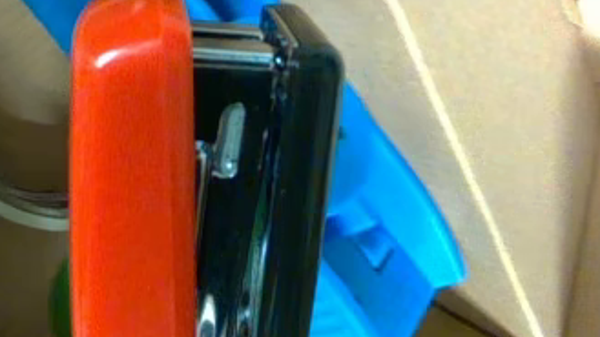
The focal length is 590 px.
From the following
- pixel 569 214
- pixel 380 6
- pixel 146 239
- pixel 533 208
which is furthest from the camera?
pixel 569 214

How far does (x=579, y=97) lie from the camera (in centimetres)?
24.7

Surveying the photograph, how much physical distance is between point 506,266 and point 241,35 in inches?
5.04

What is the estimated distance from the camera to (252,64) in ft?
0.219

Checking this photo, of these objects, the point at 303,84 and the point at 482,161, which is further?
the point at 482,161

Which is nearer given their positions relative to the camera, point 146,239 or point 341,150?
point 146,239

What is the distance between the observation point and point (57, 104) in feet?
0.618

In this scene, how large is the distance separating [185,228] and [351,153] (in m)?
0.101

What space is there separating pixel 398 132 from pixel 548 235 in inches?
2.73

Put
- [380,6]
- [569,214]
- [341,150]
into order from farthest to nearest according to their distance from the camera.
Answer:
[569,214] > [341,150] > [380,6]

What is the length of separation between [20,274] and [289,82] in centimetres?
16.4

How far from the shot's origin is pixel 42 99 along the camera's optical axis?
0.608 feet

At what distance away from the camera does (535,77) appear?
207 millimetres

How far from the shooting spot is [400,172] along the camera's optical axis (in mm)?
170

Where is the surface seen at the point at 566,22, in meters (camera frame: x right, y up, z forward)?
(0.097, 0.054, 0.242)

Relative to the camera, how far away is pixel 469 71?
16.2 cm

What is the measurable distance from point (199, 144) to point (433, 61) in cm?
9.2

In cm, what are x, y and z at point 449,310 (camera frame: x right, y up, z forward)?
(5.1, -5.0, 21.9)

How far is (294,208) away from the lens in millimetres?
68

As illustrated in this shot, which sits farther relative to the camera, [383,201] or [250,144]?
[383,201]

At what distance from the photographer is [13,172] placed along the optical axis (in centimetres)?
18.4

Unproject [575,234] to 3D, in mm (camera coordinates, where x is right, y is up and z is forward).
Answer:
(94, -23, 224)

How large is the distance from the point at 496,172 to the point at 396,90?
0.130ft
